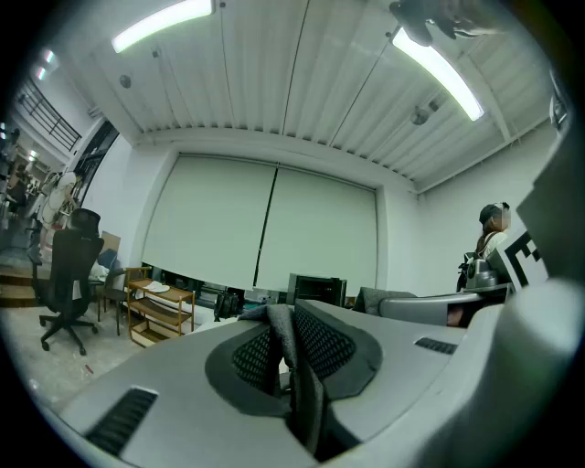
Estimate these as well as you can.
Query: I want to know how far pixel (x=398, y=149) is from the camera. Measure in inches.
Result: I'd estimate 62.2 in.
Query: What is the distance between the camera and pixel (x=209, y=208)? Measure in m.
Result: It's 1.662 m away.
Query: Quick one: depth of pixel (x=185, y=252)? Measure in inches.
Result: It's roughly 58.9 in from the lens.
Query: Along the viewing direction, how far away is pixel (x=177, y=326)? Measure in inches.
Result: Approximately 33.6 in.
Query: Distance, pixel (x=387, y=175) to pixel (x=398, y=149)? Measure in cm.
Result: I get 49.7 cm.
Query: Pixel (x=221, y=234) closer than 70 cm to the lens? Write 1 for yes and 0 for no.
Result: 0
